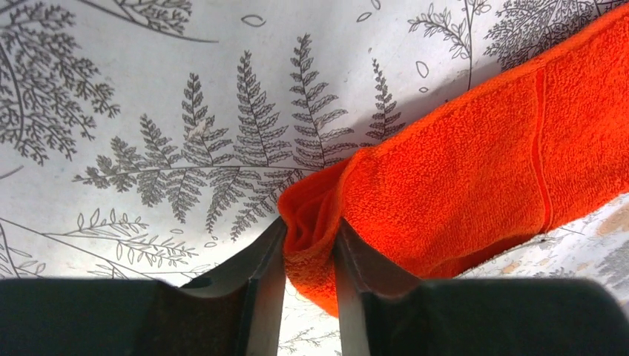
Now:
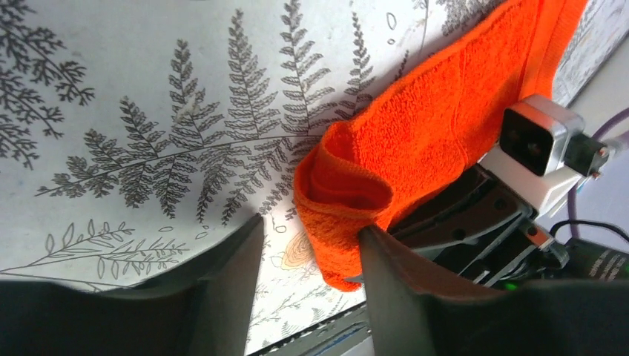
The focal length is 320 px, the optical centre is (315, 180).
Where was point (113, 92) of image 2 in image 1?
[135, 110]
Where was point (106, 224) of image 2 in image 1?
[125, 215]
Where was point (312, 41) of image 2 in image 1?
[325, 82]
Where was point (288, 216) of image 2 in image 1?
hidden
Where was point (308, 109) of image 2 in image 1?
[323, 146]
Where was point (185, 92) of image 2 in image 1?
[196, 116]
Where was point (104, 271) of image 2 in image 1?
[122, 254]
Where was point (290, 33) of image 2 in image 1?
[300, 74]
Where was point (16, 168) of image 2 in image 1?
[60, 158]
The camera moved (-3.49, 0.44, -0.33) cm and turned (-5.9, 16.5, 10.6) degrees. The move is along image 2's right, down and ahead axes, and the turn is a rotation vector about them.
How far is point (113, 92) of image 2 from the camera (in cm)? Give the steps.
Same point in image 1: (135, 110)
Lens distortion: small
Without the rotation = (135, 110) rotated by (5.9, -16.5, -10.6) degrees = (-40, 106)
Disparity in x = -40 - 113 = -153 px
Pixels from centre = -40 - 315 = -355 px
Depth = (focal length × move right - pixels from centre × move ahead) / disparity = (320 × (-3.49) - (-355) × (-0.33)) / (-153) = (-1116.8 - 117.15) / (-153) = -1233.95 / (-153) = 8.1 cm
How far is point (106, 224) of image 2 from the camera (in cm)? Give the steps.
Same point in image 1: (125, 215)
Lens distortion: small
Without the rotation = (125, 215) rotated by (5.9, -16.5, -10.6) degrees = (-16, 239)
Disparity in x = -16 - 106 = -122 px
Pixels from centre = -16 - 315 = -331 px
Depth = (focal length × move right - pixels from centre × move ahead) / disparity = (320 × (-3.49) - (-331) × (-0.33)) / (-122) = (-1116.8 - 109.23) / (-122) = -1226.03 / (-122) = 10.0 cm
